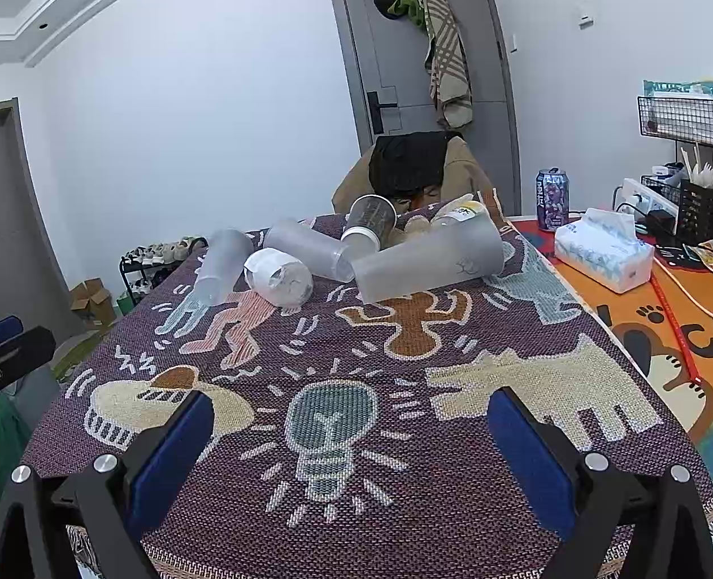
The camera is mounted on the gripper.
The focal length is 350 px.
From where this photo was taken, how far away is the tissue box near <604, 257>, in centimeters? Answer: roughly 37.2 cm
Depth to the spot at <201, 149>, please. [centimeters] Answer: roughly 180.9 cm
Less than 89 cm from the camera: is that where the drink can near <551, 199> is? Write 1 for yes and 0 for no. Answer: 1
